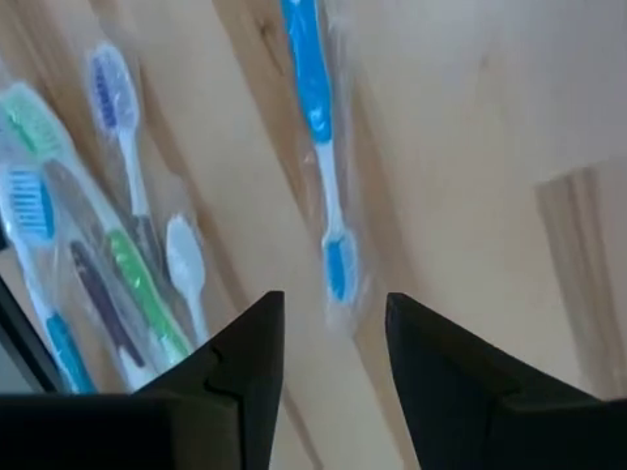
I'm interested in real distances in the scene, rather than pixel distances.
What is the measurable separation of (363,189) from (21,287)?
0.162 meters

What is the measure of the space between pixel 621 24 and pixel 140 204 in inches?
7.49

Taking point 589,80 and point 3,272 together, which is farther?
point 3,272

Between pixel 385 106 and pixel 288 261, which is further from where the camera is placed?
pixel 288 261

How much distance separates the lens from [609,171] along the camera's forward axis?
0.547ft

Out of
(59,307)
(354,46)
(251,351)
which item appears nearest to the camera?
(251,351)

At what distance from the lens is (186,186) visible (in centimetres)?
17.2

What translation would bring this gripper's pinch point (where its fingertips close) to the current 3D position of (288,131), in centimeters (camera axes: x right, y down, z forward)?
(-1.6, -5.9, 5.5)

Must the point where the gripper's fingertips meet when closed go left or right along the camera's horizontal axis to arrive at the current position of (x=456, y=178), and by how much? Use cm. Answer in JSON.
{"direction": "right", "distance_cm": 5.1}

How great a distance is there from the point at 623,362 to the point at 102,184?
238mm

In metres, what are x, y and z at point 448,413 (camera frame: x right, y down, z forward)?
(0.023, 0.030, 0.072)

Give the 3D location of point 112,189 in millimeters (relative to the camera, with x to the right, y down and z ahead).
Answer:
(-83, -19, 171)

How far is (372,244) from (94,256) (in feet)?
0.381

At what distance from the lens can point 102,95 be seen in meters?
0.149

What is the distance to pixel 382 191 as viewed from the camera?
0.171 m

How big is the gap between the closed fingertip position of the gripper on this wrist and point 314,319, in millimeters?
83

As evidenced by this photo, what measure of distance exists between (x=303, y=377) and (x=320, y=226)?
0.075 meters

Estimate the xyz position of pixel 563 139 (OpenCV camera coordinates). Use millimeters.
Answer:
(94, -36, 163)

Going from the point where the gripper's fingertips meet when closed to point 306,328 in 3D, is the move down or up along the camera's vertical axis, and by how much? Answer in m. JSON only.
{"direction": "down", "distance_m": 0.023}

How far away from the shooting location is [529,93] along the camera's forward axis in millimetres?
159

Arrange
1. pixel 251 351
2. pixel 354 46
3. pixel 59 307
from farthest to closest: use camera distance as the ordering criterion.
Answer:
1. pixel 59 307
2. pixel 354 46
3. pixel 251 351

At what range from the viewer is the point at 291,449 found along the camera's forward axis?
21.3cm

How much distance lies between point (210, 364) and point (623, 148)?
17.4 cm

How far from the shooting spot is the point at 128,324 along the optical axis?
0.179 m

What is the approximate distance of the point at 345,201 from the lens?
17.3 centimetres

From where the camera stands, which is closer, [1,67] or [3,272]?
[1,67]

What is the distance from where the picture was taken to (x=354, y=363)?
0.644ft
